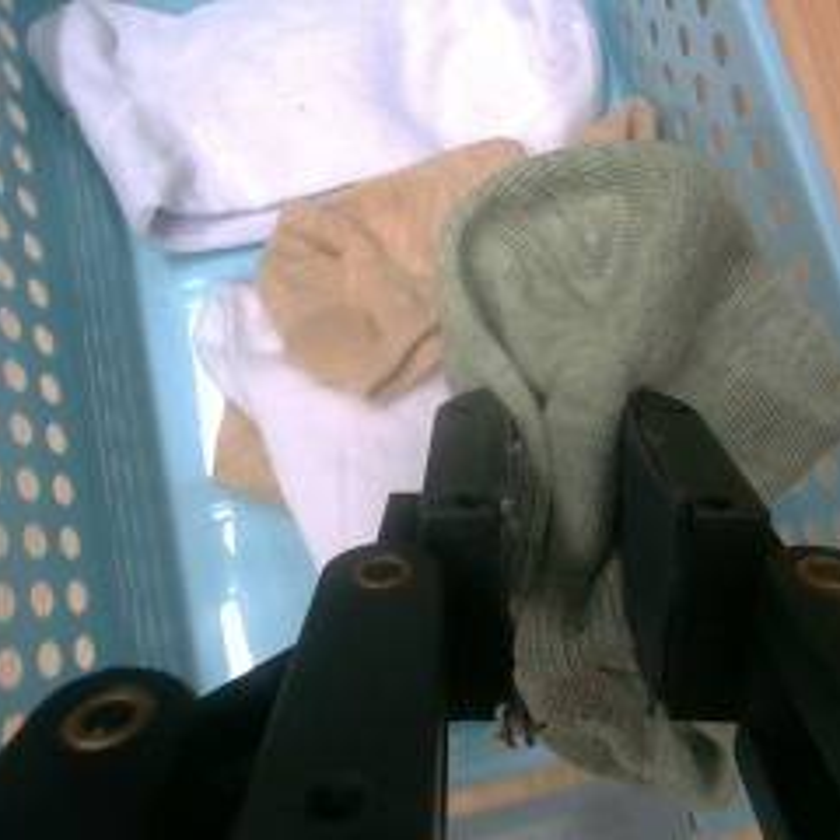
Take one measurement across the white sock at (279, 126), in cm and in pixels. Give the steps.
True size ≈ 15.9 cm
Edge pixels: (82, 126), (582, 126)
Size in pixels = 582 - 82 = 500 px
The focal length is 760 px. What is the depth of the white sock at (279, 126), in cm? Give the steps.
Distance = focal length · true size / size in pixels = 760 · 15.9 / 500 = 24.2 cm
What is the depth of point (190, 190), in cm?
23.8
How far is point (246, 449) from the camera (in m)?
0.22
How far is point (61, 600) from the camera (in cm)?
19.8
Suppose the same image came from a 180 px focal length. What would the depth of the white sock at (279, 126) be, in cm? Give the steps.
Distance = focal length · true size / size in pixels = 180 · 15.9 / 500 = 5.7 cm
